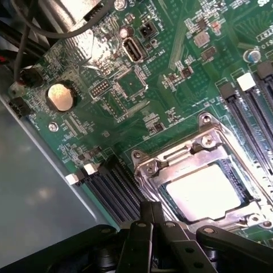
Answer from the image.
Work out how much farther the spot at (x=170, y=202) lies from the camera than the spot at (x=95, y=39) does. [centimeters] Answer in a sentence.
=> Relative to the camera, the spot at (x=170, y=202) is deeper than the spot at (x=95, y=39) by 3.2 cm.
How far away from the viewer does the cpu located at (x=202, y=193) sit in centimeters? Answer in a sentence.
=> The depth of the cpu located at (x=202, y=193) is 16.1 cm.
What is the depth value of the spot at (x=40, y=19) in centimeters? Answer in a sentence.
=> The range from the camera to the spot at (x=40, y=19) is 16.4 cm.
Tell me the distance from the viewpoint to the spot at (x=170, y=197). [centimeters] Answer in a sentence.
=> The camera sees the spot at (x=170, y=197) at a depth of 17.3 cm.
